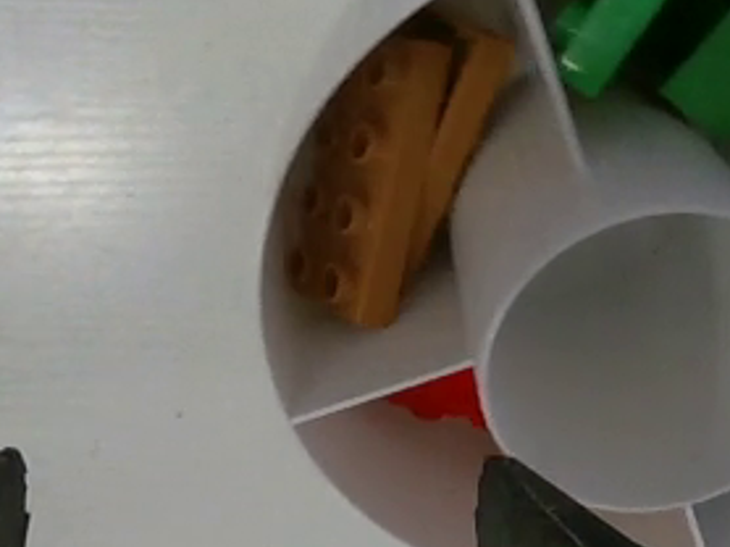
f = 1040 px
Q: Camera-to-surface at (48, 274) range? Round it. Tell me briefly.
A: Estimated at 31 centimeters.
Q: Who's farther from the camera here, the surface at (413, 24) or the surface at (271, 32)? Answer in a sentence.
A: I'd go with the surface at (271, 32).
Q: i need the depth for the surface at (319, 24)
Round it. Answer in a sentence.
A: It's about 28 centimeters away.
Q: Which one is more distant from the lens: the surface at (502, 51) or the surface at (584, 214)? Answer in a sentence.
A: The surface at (502, 51) is the more distant one.
